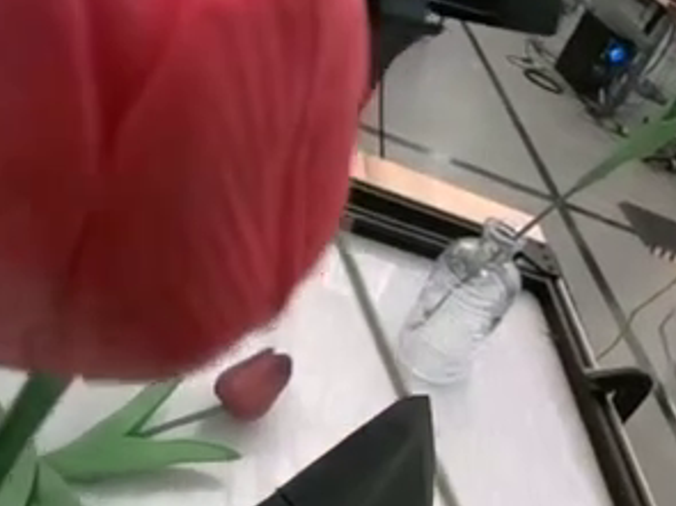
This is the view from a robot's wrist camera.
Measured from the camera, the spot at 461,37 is 5.0 m away.
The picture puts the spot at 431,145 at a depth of 3.3 m.
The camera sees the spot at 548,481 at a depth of 0.5 m.
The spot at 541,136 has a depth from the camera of 4.1 m.
